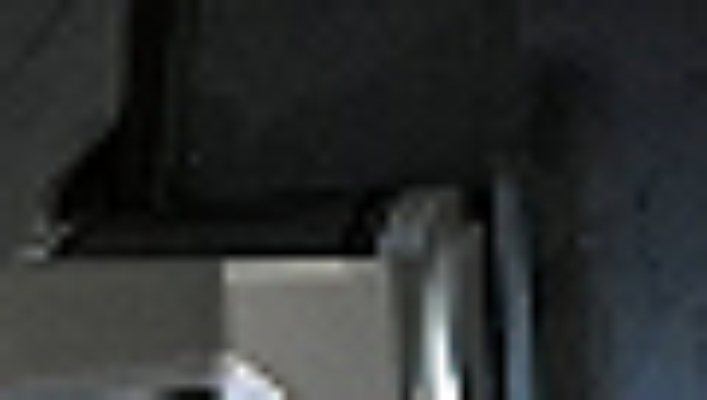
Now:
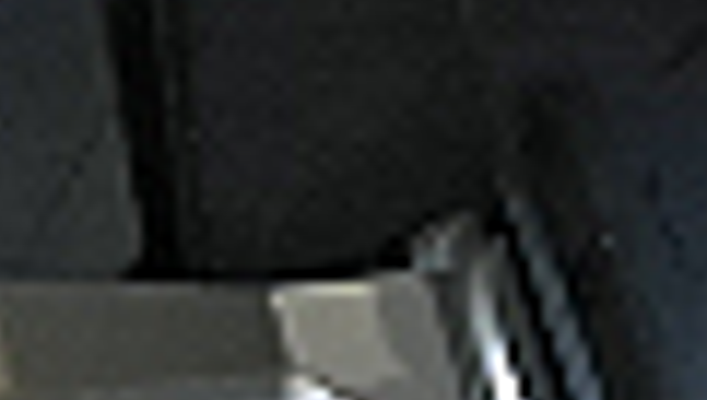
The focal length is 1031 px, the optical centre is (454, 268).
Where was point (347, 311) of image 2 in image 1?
[297, 297]
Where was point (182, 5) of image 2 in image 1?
out of view
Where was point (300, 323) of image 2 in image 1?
[246, 303]
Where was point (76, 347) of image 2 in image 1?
[4, 334]
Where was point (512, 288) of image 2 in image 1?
[476, 278]
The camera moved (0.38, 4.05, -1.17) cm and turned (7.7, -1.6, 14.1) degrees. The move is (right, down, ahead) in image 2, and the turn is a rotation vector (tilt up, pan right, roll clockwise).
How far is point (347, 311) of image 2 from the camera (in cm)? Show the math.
Same point in image 1: (297, 297)
Lens distortion: small
With the camera's turn undone = (297, 297) rotated by (-7.7, 1.6, -14.1) degrees = (353, 470)
Shift in y = 470 - 311 = 159 px
Pixels from centre = 470 - 268 = 202 px
Depth = (focal length * move down - pixels from centre * move ahead) / shift = (1031 * 4.05 - 202 * (-1.17)) / 159 = (4175.55 - (-236.34)) / 159 = 4411.89 / 159 = 27.7 cm
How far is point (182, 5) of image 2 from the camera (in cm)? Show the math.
Same point in image 1: out of view, so can't triangulate
Depth: about 56.8 cm
